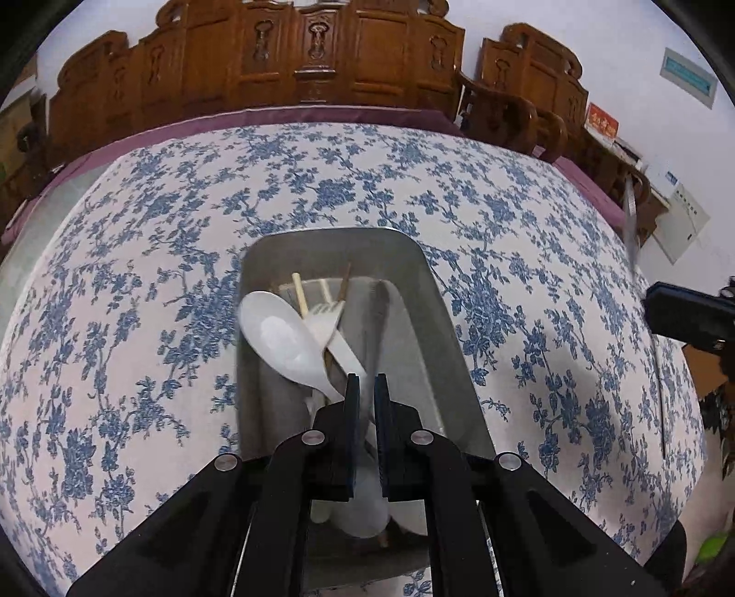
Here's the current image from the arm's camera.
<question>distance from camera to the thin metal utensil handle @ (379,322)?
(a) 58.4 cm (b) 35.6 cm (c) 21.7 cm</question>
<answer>(c)</answer>
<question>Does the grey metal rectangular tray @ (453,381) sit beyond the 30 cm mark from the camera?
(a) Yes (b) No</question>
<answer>(b)</answer>
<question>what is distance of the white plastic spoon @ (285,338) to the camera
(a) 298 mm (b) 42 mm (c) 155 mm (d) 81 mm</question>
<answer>(c)</answer>
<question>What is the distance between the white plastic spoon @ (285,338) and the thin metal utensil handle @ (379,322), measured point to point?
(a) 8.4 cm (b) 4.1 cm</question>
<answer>(a)</answer>
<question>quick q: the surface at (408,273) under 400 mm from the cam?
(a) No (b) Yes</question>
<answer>(b)</answer>
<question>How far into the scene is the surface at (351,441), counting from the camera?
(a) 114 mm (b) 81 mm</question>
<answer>(b)</answer>
